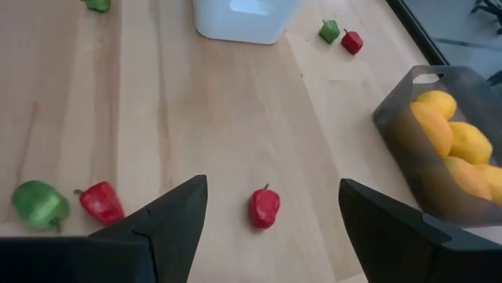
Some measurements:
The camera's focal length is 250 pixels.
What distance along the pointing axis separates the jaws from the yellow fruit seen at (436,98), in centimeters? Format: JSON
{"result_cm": 25.1}
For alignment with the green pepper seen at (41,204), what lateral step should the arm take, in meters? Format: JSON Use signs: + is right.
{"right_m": -0.166}
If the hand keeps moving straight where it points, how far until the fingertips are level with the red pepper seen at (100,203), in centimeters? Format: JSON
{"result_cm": 7.1}
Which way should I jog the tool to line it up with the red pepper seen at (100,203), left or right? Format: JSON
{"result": "left"}
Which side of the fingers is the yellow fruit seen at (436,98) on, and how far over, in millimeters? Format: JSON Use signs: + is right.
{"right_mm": 244}
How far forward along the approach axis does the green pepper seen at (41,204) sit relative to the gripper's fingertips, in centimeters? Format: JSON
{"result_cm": 6.1}
